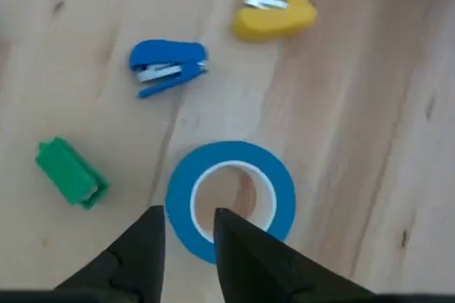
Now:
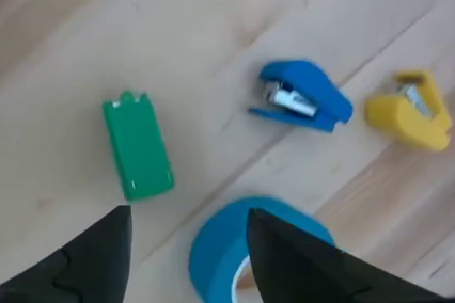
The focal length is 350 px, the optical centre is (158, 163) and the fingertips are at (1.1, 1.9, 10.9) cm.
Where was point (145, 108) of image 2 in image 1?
[59, 145]
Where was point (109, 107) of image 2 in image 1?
[35, 158]
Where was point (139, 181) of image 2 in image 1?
[70, 191]
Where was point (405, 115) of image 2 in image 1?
[254, 20]
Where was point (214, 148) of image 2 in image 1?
[134, 138]
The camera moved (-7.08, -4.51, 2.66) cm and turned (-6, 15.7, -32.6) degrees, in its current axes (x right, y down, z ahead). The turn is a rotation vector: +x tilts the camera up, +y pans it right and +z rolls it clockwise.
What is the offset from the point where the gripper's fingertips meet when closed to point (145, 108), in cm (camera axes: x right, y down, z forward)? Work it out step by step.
Same point in image 1: (59, 145)
Lens distortion: small
Corrected for the turn = (59, 145) rotated by (6, -15.7, 32.6) degrees = (-13, 18)
Disparity in x = -13 - 145 = -158 px
Pixels from centre = -13 - 158 = -171 px
Depth = (focal length * move right - pixels from centre * move ahead) / disparity = (350 * (-7.08) - (-171) * 2.66) / (-158) = (-2478 - (-454.86)) / (-158) = -2023.14 / (-158) = 12.8 cm
Right of the camera = (x - centre x) * depth / focal length = (145 - 158) * 12.8 / 350 = -0.5 cm
Down from the camera = (y - centre y) * depth / focal length = (108 - 163) * 12.8 / 350 = -2.0 cm
Offset = (right, down, depth) - fingertips = (-0.5, -2.0, 12.8) - (1.1, 1.9, 10.9) = (-1.6, -3.9, 1.9) cm
If I closed now, would that point be between the fingertips? no
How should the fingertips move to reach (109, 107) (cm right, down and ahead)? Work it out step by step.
Same point in image 1: (35, 158)
Lens distortion: small
Corrected for the turn = (35, 158) rotated by (6, -15.7, 32.6) degrees = (-47, 13)
Disparity in x = -47 - 109 = -156 px
Pixels from centre = -47 - 158 = -205 px
Depth = (focal length * move right - pixels from centre * move ahead) / disparity = (350 * (-7.08) - (-205) * 2.66) / (-156) = (-2478 - (-545.3)) / (-156) = -1932.7 / (-156) = 12.4 cm
Right of the camera = (x - centre x) * depth / focal length = (109 - 158) * 12.4 / 350 = -1.7 cm
Down from the camera = (y - centre y) * depth / focal length = (107 - 163) * 12.4 / 350 = -2.0 cm
Offset = (right, down, depth) - fingertips = (-1.7, -2.0, 12.4) - (1.1, 1.9, 10.9) = (-2.8, -3.9, 1.5) cm
If I closed now, would that point be between the fingertips? no
